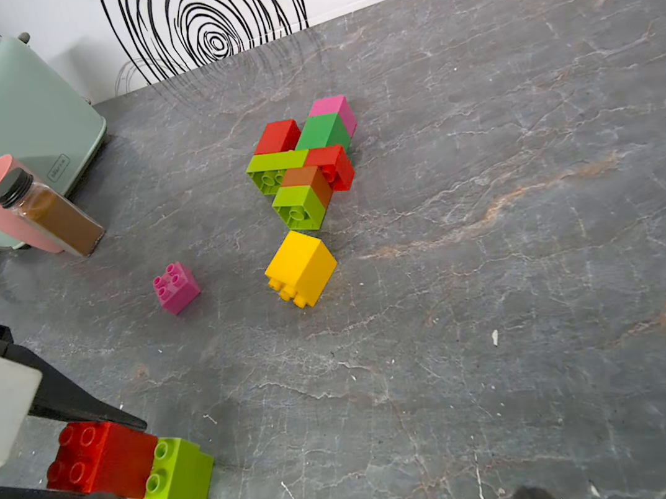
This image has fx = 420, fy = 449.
Q: To place the small pink studded plastic brick seen at (x=175, y=286) at the horizontal centre of the image, should we move it left or right?
A. right
B. left
A: A. right
Q: Would a robot that picked up the small pink studded plastic brick seen at (x=175, y=286) and carried it to the lime-green plastic brick seen at (x=180, y=478) need to move it farther from the camera or closer to the camera?
A. closer
B. farther
A: A. closer
Q: Is the yellow brick seen at (x=300, y=270) slimmer than 100 mm?
A. Yes
B. No
A: A. Yes
Q: The yellow brick seen at (x=300, y=270) doesn't move. Which way, right or left, does the lime-green plastic brick seen at (x=180, y=478) need to travel in the image to reach it?
A. left
B. right
A: B. right
Q: In the image, to move the lime-green plastic brick seen at (x=180, y=478) to the yellow brick seen at (x=300, y=270), is the direction down or up?
A. down
B. up
A: B. up
